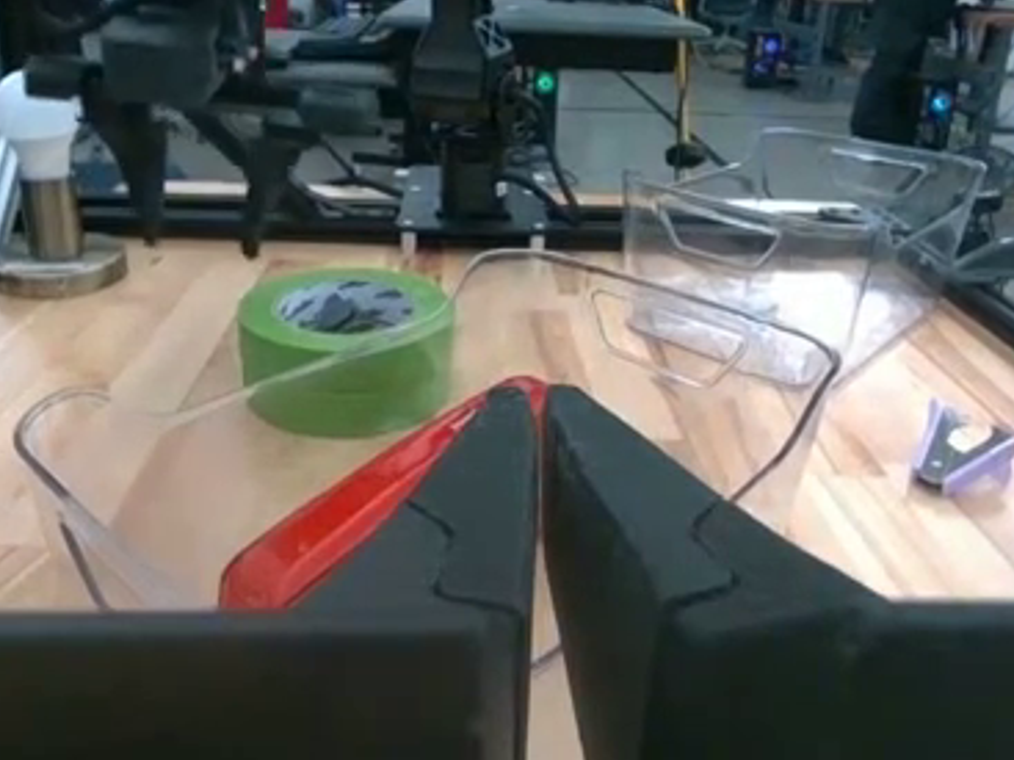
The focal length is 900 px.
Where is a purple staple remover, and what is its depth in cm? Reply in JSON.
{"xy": [957, 460], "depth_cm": 44.0}
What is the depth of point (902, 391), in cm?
53.8
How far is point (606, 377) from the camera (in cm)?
54.5
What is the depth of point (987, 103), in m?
4.553
